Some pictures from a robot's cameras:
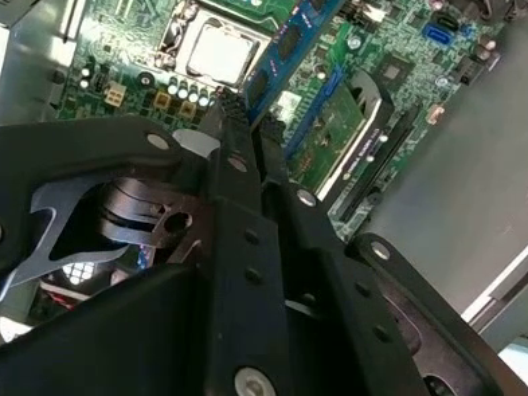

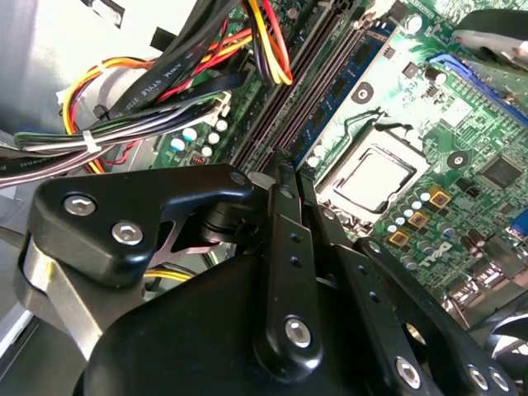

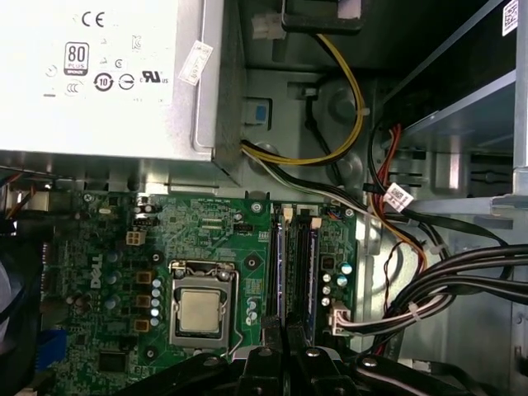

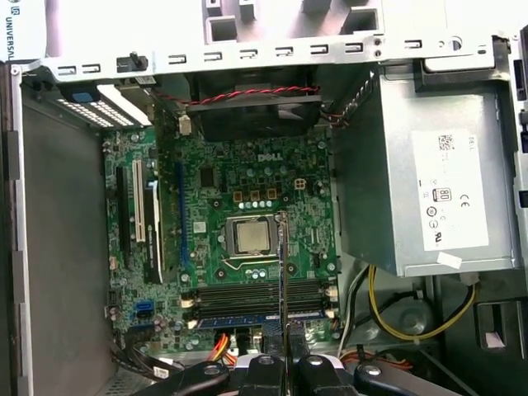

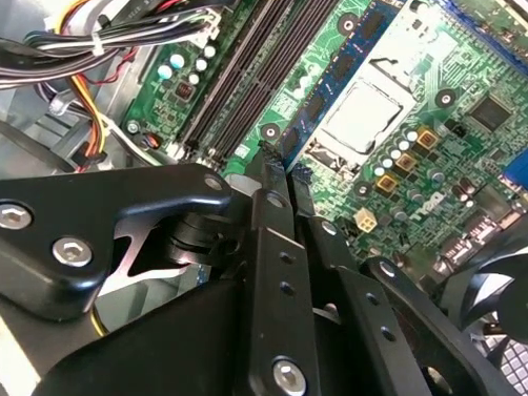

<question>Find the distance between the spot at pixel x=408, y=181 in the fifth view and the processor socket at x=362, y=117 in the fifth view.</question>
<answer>~6.1 centimeters</answer>
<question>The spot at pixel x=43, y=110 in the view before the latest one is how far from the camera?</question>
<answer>Around 26.5 centimeters.</answer>
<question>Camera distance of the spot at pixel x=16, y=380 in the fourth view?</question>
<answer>The depth is 19.6 centimeters.</answer>
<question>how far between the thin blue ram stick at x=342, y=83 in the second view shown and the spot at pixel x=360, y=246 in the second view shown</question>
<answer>Roughly 8.5 centimeters.</answer>
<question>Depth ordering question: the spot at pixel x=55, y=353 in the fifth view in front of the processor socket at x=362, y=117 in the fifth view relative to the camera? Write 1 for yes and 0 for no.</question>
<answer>1</answer>
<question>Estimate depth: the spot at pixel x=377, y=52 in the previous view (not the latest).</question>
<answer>Approximately 20.4 centimeters.</answer>
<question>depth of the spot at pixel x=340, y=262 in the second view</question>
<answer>9.4 centimeters from the camera.</answer>
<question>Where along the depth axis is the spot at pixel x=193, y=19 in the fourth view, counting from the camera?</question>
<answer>It's roughly 37.0 centimeters from the lens.</answer>
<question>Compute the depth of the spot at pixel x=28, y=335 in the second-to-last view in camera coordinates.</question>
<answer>About 20.0 centimeters from the camera.</answer>
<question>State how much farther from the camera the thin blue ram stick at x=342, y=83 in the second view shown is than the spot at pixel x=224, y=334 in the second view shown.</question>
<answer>It's 9.7 centimeters farther away.</answer>
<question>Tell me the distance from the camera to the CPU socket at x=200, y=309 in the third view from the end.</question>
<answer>The camera is 24.7 centimeters from the CPU socket at x=200, y=309 in the third view from the end.</answer>
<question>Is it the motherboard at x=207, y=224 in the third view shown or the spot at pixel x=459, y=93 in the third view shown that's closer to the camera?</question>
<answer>Looks like the spot at pixel x=459, y=93 in the third view shown.</answer>
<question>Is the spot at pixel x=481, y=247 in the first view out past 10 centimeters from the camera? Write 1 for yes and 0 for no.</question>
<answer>1</answer>
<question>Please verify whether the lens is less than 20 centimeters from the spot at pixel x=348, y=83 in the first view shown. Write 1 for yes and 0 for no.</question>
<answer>0</answer>
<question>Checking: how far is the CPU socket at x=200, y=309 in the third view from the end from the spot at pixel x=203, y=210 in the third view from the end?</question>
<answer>Roughly 7.5 centimeters in a straight line.</answer>
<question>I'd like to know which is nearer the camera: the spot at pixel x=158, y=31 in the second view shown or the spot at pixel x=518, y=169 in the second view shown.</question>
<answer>That's the spot at pixel x=158, y=31 in the second view shown.</answer>
